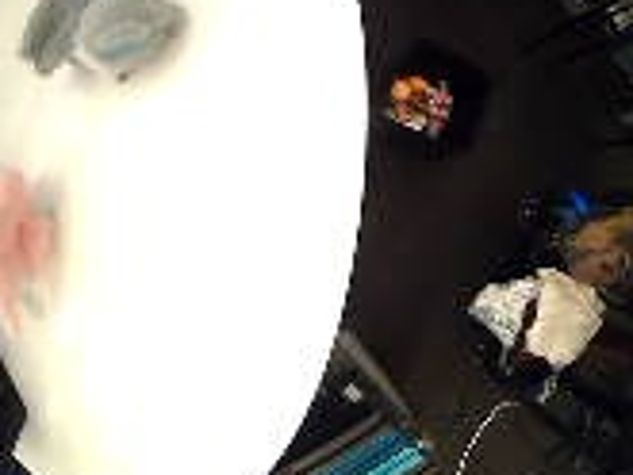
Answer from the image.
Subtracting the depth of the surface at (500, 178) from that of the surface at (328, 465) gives -64 cm.
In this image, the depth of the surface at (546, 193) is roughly 100 cm.
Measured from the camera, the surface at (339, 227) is 24 cm away.
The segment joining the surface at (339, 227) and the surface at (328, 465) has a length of 34 cm.
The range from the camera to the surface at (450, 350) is 108 cm.
